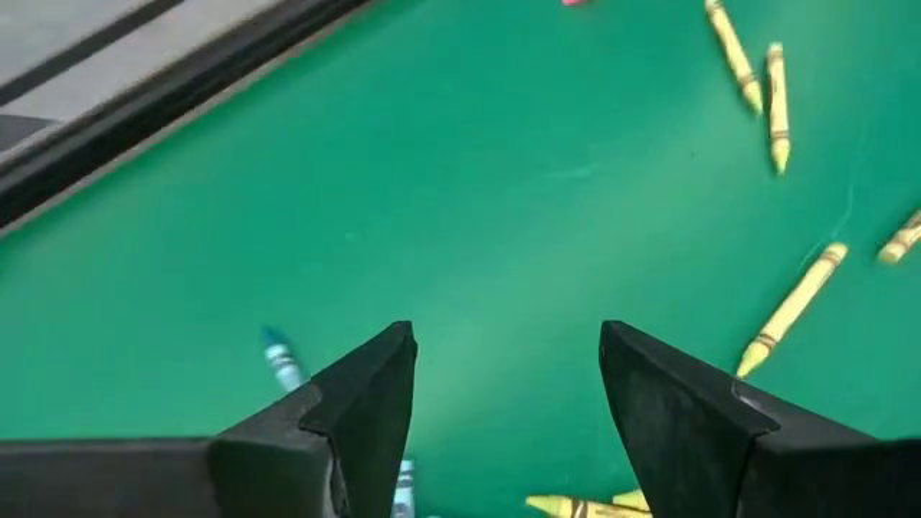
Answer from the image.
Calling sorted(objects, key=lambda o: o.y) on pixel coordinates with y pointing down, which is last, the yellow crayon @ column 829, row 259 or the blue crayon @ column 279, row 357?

the blue crayon

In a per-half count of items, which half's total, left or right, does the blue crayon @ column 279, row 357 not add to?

right

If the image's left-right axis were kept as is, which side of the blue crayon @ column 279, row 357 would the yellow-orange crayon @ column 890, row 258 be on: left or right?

right

